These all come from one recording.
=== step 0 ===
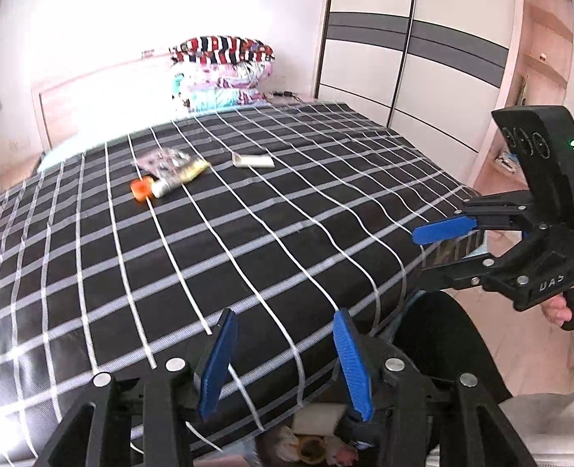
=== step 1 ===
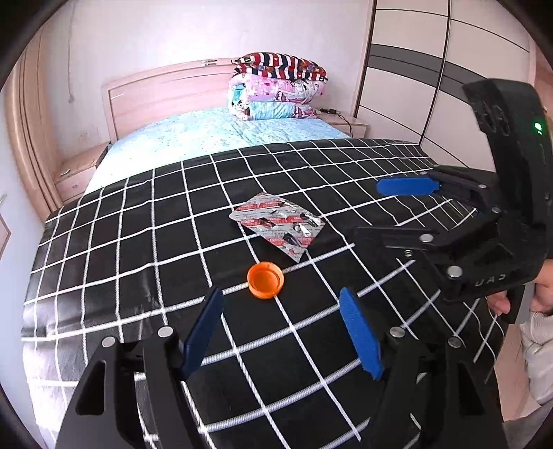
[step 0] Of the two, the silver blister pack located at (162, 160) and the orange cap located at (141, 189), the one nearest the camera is the orange cap.
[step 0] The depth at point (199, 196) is 27.8 centimetres.
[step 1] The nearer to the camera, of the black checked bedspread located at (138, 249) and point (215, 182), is the black checked bedspread located at (138, 249).
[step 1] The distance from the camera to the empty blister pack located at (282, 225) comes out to 20.8 centimetres.
